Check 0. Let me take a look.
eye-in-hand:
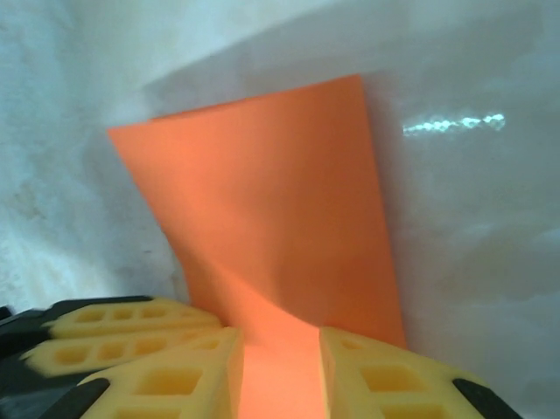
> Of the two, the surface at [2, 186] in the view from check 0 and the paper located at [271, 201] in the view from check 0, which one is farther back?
The surface at [2, 186] in the view from check 0 is deeper.
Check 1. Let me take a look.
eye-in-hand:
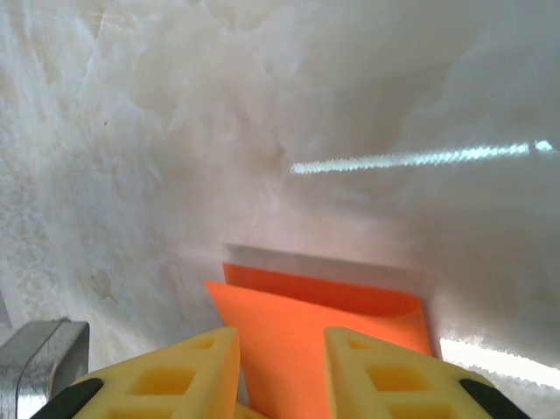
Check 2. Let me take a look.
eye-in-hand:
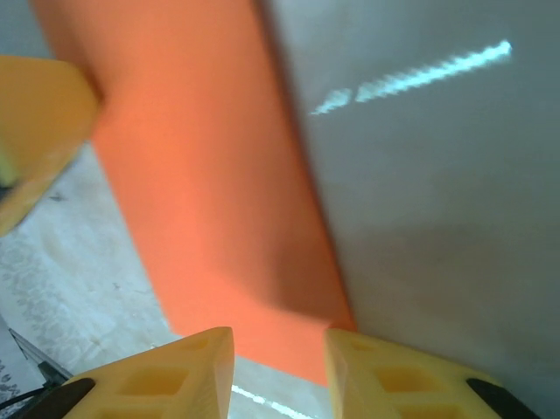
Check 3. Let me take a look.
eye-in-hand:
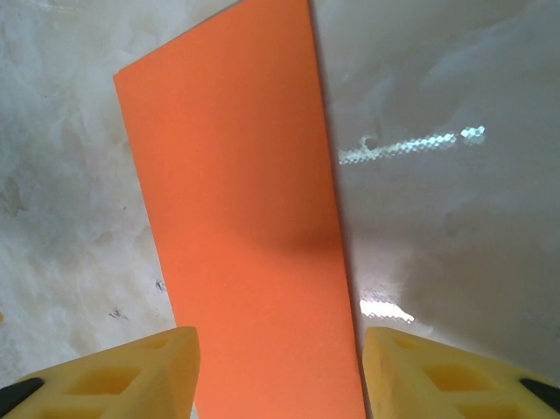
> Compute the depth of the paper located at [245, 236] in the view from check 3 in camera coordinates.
Looks like 12.5 cm.
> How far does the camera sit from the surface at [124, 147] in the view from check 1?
Its depth is about 18.9 cm.
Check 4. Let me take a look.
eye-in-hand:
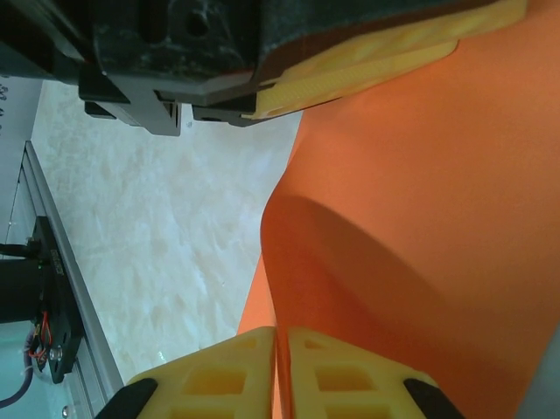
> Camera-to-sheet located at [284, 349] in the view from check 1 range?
14.5 cm or so.
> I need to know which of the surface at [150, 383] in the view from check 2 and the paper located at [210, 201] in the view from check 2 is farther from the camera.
My answer is the paper located at [210, 201] in the view from check 2.
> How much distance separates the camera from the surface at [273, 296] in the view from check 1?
That's 14.1 cm.
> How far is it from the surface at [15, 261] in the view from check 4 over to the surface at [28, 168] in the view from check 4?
About 24.0 cm apart.
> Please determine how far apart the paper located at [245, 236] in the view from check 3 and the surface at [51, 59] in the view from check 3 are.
About 13.3 cm, straight-line.
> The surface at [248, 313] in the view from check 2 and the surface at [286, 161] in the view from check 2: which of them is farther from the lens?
It's the surface at [248, 313] in the view from check 2.
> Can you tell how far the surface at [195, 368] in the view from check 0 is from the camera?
Depth: 6.9 cm.
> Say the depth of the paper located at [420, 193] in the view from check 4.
It's 9.7 cm away.
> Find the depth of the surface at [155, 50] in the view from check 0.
The depth is 11.0 cm.
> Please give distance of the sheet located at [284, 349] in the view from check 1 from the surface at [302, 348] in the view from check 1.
Somewhere around 1.0 cm.
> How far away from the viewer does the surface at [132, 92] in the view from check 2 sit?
Estimated at 9.8 cm.
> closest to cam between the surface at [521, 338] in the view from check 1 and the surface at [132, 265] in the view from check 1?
The closer one is the surface at [521, 338] in the view from check 1.
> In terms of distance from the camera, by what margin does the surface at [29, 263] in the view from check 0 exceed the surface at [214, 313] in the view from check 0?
About 11.8 cm further away.
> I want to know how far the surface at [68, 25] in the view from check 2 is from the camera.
Roughly 10.4 cm.
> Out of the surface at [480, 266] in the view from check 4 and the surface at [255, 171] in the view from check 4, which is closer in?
The nearer one is the surface at [480, 266] in the view from check 4.
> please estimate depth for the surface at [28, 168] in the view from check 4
About 50.3 cm from the camera.
